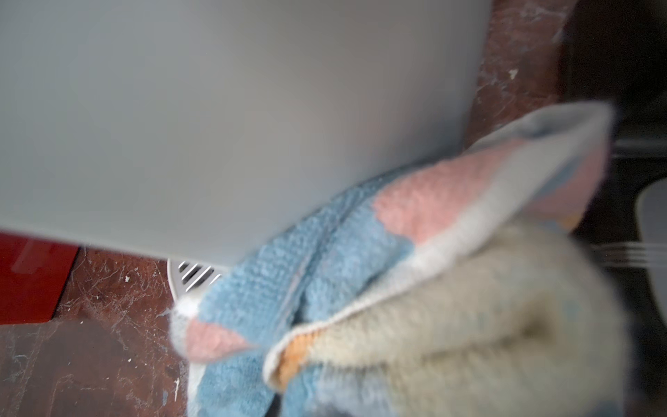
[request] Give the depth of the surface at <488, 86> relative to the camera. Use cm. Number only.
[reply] 14.0
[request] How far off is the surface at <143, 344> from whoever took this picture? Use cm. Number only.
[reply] 18.7
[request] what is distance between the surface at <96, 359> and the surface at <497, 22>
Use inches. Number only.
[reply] 15.4
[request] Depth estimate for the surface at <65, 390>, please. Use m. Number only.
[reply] 0.207
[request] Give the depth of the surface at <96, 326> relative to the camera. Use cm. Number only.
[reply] 21.6
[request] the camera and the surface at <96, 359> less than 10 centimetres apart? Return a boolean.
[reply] False
